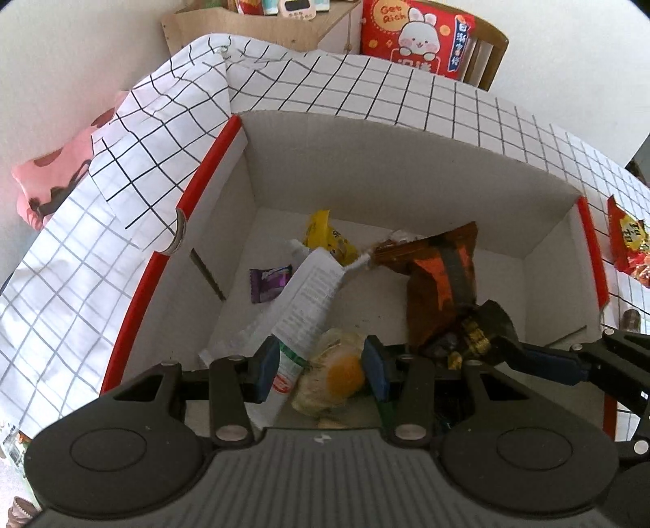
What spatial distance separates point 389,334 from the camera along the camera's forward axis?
230 mm

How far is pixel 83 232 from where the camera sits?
25.7cm

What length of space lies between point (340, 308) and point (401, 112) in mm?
288

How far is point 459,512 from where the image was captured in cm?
3.4

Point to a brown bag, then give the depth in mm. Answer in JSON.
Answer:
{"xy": [442, 280], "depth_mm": 195}

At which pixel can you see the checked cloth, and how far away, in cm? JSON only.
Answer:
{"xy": [406, 94], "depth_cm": 38.3}

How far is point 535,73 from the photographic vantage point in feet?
2.33

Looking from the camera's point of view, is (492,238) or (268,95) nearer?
(492,238)

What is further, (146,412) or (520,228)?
(520,228)

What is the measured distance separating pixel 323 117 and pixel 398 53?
81.2 cm

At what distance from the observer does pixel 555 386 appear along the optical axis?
166mm

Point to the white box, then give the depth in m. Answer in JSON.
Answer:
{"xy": [389, 171], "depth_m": 0.216}

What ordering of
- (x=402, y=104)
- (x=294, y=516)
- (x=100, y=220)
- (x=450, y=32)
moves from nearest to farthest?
(x=294, y=516) → (x=100, y=220) → (x=402, y=104) → (x=450, y=32)

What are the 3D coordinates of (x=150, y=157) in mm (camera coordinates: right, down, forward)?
(-205, -135, 304)

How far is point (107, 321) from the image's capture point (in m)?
0.23

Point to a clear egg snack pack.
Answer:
[333,375]

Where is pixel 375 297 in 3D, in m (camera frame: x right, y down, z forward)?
(0.043, 0.021, 0.243)

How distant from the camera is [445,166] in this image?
0.20 metres

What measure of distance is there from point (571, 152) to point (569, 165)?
0.05 m

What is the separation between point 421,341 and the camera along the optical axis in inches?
7.81

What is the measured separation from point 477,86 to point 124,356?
1.16 metres
